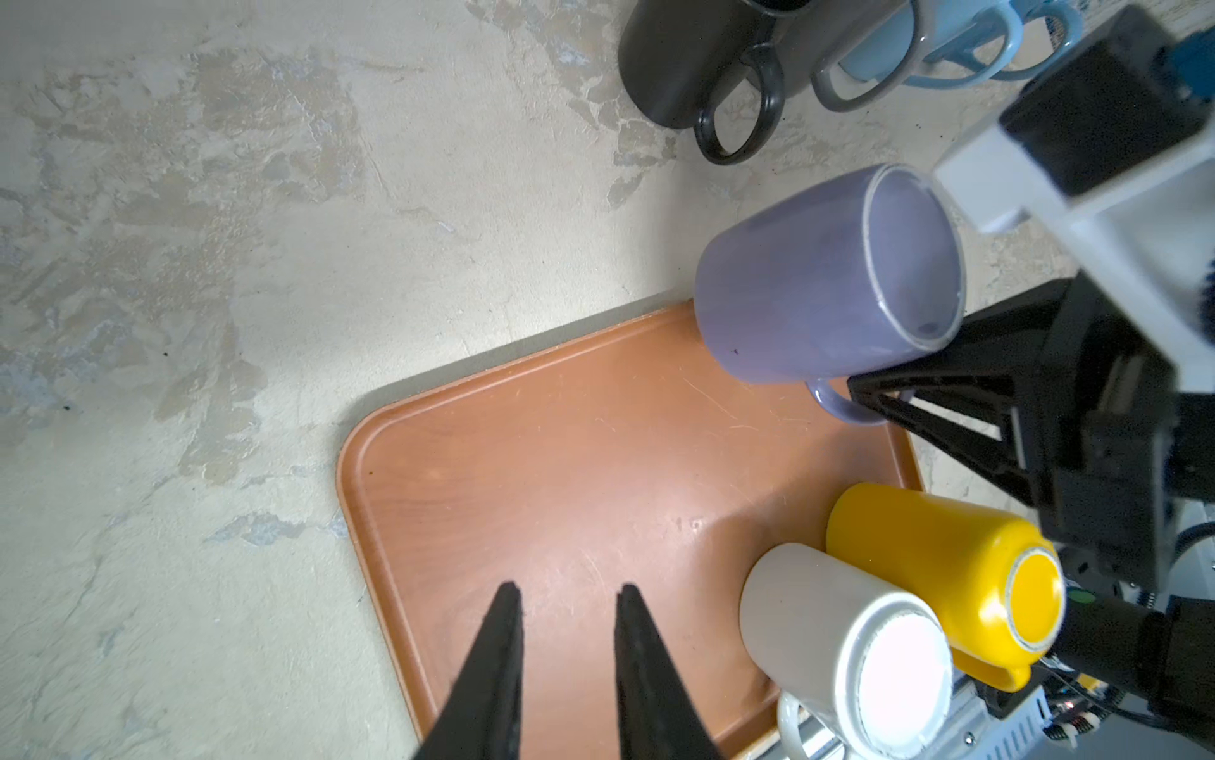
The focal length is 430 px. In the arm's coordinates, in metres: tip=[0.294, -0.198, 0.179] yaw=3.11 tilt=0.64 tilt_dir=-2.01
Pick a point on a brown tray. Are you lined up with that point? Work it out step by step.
Brown tray: pixel (527, 460)
Going straight down, the gripper lands at: (500, 494)
Gap right in the picture ≈ 0.015 m
Gap up in the picture ≈ 0.017 m
Picture right, in the arm's axes = (cos(yaw), sin(yaw)) = (cos(3.11), sin(3.11)) = (-1.000, 0.032)
Picture up, in the arm's axes = (-sin(yaw), cos(yaw)) = (-0.032, -1.000)
Move = gap right * picture right + gap up * picture up = 0.015 * (-1.000, 0.032) + 0.017 * (-0.032, -1.000) = (-0.016, -0.017) m
Target = tip + move = (0.294, -0.198) + (-0.016, -0.017) = (0.278, -0.215) m
Distance to move = sqrt((-0.016)^2 + (-0.017)^2) = 0.023 m
Lined up (within 0.02 m)? 0.023 >= 0.02, so no
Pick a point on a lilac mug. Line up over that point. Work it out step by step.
Lilac mug: pixel (788, 296)
Going straight down, the gripper lands at: (500, 494)
Gap right in the picture ≈ 0.115 m
Gap up in the picture ≈ 0.091 m
Picture right, in the arm's axes = (cos(yaw), sin(yaw)) = (cos(3.11), sin(3.11)) = (-1.000, 0.032)
Picture up, in the arm's axes = (-sin(yaw), cos(yaw)) = (-0.032, -1.000)
Move = gap right * picture right + gap up * picture up = 0.115 * (-1.000, 0.032) + 0.091 * (-0.032, -1.000) = (-0.118, -0.087) m
Target = tip + move = (0.294, -0.198) + (-0.118, -0.087) = (0.176, -0.285) m
Distance to move = sqrt((-0.118)^2 + (-0.087)^2) = 0.147 m
Lined up to begin with (within 0.02 m)? 0.147 >= 0.02, so no
